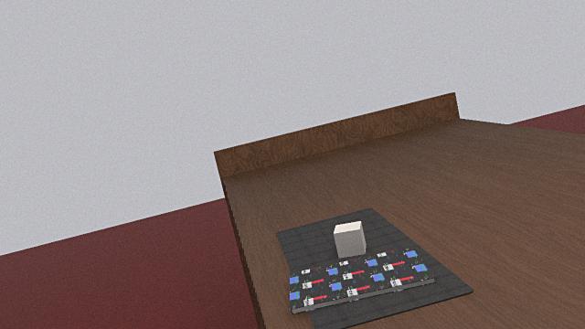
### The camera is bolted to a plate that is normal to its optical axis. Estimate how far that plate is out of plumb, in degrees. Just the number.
10

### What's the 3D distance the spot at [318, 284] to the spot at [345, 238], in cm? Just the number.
14.3

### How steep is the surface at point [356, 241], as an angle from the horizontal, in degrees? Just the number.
90

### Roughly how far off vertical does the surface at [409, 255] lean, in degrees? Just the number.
90

